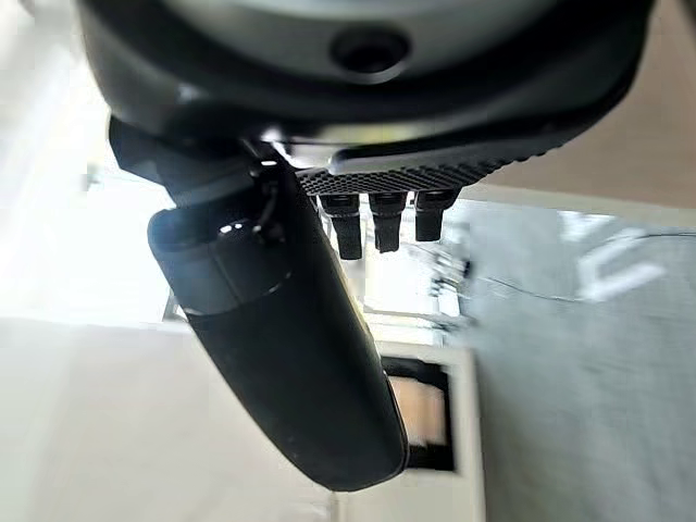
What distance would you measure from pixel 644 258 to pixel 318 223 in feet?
3.981

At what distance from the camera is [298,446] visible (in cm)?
8.1

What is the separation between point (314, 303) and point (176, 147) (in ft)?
0.124

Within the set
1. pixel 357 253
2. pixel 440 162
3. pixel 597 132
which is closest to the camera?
pixel 440 162

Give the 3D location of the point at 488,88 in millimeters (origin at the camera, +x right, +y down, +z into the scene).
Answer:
(22, -28, 50)

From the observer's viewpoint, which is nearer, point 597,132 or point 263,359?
point 263,359

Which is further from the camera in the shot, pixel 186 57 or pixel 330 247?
pixel 330 247

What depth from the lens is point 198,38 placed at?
0.146 ft

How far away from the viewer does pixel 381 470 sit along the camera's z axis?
0.305 feet

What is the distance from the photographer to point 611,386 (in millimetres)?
1001

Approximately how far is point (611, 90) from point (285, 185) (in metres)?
0.057

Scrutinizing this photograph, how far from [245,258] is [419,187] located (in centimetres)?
6.5

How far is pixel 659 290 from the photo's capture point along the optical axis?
0.877 meters

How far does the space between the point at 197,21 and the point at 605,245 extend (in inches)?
53.03

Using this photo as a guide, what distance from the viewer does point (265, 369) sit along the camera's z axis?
7.1 centimetres

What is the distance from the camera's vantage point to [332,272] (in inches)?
2.85

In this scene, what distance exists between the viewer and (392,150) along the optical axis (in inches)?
2.44

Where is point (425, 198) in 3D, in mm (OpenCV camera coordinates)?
(37, -35, 152)

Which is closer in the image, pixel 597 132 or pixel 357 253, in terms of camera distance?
pixel 357 253

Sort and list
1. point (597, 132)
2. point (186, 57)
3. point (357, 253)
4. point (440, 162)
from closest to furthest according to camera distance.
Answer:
point (186, 57) → point (440, 162) → point (357, 253) → point (597, 132)

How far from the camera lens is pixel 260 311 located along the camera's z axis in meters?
0.067

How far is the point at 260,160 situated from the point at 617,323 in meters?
1.278

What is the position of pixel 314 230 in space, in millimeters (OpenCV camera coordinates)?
(-7, -9, 70)
